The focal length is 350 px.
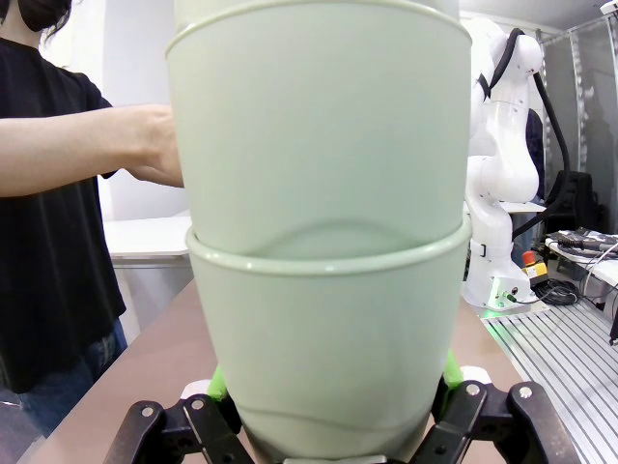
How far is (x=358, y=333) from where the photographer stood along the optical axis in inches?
2.84

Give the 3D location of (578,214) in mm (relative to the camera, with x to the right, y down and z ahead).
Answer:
(2155, -192, 2206)

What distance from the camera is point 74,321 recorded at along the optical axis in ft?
1.78

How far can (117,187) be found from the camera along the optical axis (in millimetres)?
1799

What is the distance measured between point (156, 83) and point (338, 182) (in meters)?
2.72

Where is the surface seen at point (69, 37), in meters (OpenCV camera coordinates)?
(-1.496, -1.252, 1.552)

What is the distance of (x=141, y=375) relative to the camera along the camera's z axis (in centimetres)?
44.7

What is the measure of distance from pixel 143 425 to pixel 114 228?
5.732 feet

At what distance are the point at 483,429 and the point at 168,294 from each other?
2.61 m

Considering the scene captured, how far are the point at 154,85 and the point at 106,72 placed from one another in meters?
0.59

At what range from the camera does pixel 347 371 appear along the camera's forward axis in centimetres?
7.6

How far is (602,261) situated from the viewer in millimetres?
831

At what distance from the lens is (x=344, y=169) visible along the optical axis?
2.44 inches

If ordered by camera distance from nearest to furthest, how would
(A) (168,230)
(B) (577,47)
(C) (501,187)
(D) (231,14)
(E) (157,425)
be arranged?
(D) (231,14), (E) (157,425), (C) (501,187), (A) (168,230), (B) (577,47)

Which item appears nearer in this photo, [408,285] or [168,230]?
[408,285]

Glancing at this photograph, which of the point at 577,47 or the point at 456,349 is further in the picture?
the point at 577,47

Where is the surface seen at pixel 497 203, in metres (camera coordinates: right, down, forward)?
(0.484, -0.089, 0.807)

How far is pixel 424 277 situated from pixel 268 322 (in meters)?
0.04

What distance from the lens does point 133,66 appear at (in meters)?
1.94

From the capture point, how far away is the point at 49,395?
18.38 inches

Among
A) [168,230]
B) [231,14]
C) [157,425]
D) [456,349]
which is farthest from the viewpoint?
[168,230]

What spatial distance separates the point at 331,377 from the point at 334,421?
0.02 m

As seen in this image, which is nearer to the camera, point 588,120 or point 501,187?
point 501,187
